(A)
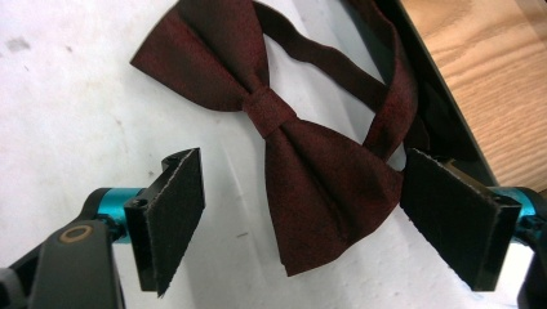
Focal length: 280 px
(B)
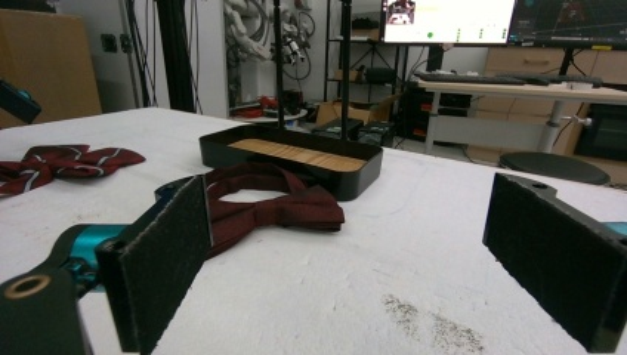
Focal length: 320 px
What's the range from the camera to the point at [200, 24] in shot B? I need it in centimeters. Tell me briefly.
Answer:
Approximately 225.9 cm.
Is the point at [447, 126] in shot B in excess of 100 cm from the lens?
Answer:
yes
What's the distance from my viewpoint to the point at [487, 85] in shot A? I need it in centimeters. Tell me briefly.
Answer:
13.0 cm.
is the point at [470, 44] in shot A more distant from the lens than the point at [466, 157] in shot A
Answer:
yes
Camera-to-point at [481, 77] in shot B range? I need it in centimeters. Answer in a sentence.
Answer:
I'd say 142.2 cm.
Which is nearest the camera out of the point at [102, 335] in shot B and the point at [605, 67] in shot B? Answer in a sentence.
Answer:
The point at [102, 335] in shot B is closer.
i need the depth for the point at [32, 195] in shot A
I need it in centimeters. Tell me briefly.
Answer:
Looks like 11.0 cm.
